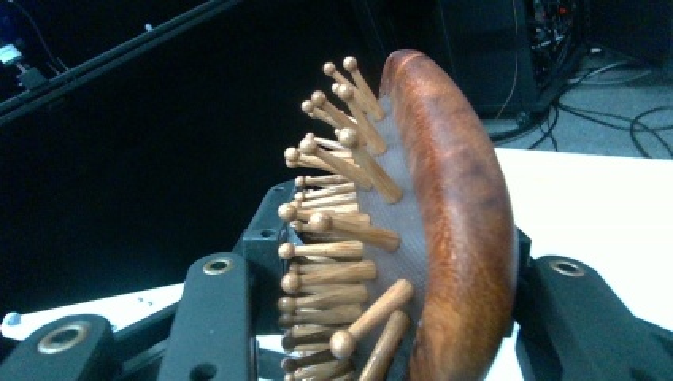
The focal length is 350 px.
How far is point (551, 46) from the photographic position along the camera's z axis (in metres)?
1.468

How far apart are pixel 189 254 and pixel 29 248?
0.411 meters

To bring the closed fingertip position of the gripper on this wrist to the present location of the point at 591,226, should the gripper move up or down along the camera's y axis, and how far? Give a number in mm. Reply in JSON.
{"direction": "down", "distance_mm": 29}

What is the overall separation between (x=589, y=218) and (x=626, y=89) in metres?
1.504

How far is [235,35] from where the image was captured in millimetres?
1068

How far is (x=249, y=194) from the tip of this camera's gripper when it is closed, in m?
1.151

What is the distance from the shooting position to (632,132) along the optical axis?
1233mm

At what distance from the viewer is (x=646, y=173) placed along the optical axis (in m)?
0.374

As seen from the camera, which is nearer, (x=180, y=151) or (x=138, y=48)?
(x=138, y=48)

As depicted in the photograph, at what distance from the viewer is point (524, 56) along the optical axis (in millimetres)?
1383

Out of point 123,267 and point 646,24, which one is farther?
point 646,24

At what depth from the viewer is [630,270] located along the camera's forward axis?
0.284 m

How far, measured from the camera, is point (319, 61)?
1270 mm

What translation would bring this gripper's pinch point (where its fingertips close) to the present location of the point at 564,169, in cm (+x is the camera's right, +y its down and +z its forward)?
(27.7, -3.3, 31.6)

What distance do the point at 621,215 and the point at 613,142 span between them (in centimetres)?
118.7

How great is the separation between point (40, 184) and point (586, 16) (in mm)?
2195

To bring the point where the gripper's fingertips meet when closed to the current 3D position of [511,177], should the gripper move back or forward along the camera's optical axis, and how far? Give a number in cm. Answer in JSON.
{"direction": "forward", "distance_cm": 33.9}

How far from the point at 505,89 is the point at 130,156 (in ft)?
4.772

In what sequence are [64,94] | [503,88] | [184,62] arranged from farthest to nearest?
[503,88] → [184,62] → [64,94]

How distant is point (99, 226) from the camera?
3.260 feet

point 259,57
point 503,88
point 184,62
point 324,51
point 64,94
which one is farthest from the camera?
point 503,88

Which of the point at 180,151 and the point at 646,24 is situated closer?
the point at 180,151

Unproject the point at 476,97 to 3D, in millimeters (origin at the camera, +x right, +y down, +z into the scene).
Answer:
(636, -417, 1551)

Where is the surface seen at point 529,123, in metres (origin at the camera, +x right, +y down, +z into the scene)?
(0.869, -0.301, 1.542)

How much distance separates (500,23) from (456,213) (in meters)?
1.574

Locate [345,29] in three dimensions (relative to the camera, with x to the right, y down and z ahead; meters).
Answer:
(0.035, -0.609, 1.303)

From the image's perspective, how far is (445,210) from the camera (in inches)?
2.33
